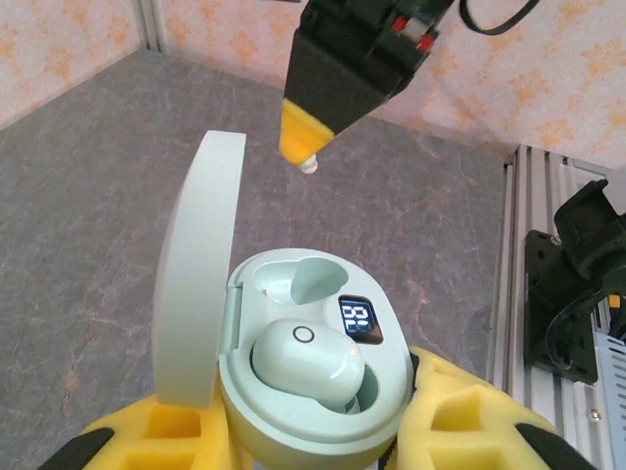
[request] What's the camera depth reading for the open case @ [198, 263]?
[reply] 6.0cm
[request] The surface at [169, 58] and the surface at [606, 57]: which one is nearer to the camera?
[reply] the surface at [606, 57]
[request] So how far is the open case @ [198, 263] from the surface at [544, 125]?
[reply] 72.6cm
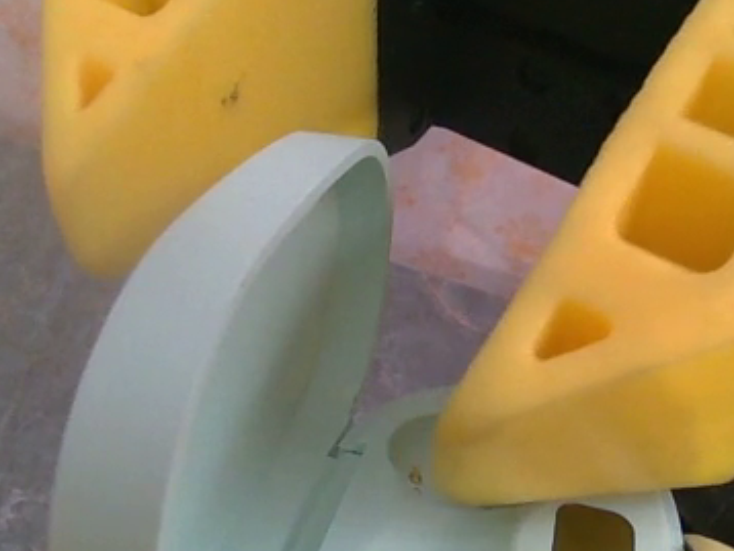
[request] What's the camera depth reading for the surface at [484, 334]?
[reply] 68.5cm
[request] The surface at [628, 257] and the surface at [534, 99]: which one is nearer to the camera?
[reply] the surface at [628, 257]
[request] So how far is the surface at [320, 171] from the surface at [722, 357]?
[reply] 3.7cm
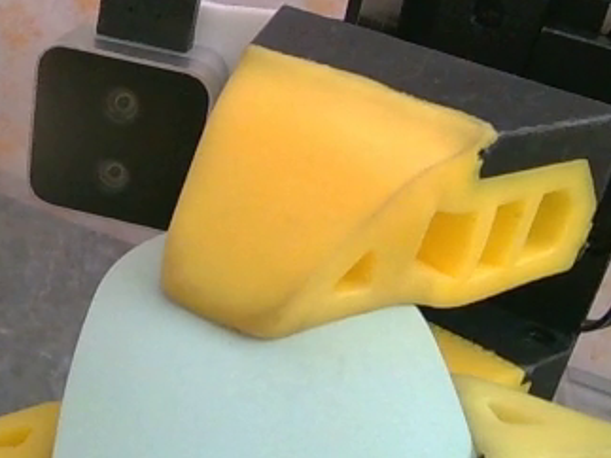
[request] What's the camera depth reading for the case @ [265, 443]?
[reply] 6.8cm
[request] The surface at [29, 65] and the surface at [379, 97]: which one is nearer to the camera?
[reply] the surface at [379, 97]
[request] So how far is the case @ [265, 443] from the surface at [383, 42]?
[reply] 6.8cm
